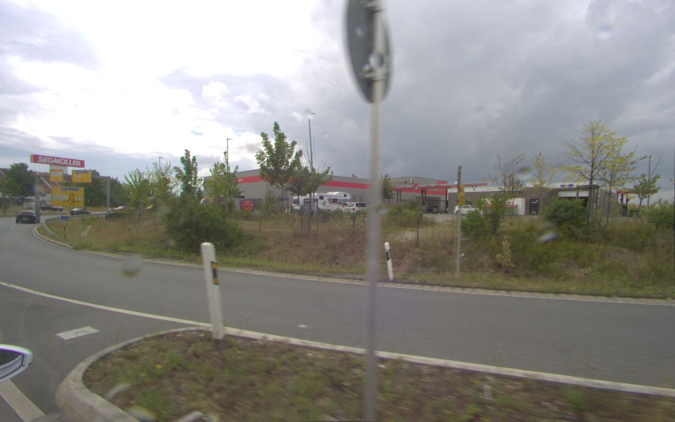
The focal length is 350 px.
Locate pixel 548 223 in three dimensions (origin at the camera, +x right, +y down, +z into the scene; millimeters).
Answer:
(7796, 226, 12760)

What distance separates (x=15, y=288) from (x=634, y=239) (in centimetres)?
1838

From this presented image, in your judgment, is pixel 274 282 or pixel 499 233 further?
pixel 499 233

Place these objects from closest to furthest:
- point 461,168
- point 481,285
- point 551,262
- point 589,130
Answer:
point 481,285 → point 461,168 → point 551,262 → point 589,130

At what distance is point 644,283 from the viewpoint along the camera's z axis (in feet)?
31.7

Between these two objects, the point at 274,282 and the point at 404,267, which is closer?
the point at 274,282

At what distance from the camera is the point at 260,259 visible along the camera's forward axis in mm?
16174

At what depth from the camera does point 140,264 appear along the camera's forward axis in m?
13.0

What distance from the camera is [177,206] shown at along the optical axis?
22.3 metres

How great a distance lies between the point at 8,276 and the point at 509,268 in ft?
48.6

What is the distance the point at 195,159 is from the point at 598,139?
31.7 m

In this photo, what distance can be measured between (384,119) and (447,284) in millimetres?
7671

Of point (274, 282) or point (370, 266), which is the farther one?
point (370, 266)

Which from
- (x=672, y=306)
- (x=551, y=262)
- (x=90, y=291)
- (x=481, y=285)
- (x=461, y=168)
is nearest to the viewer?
(x=672, y=306)

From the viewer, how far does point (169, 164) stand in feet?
95.8

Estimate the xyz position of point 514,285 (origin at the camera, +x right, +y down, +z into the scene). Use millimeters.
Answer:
(4624, 1713, 9044)

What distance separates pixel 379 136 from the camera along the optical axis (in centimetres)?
232

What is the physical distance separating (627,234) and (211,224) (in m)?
18.5

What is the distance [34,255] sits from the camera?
15143 millimetres

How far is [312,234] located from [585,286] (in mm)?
11160

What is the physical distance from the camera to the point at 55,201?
35.5m

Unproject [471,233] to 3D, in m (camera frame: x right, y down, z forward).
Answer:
(5.19, 0.61, 13.38)

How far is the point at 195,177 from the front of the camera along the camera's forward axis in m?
33.7
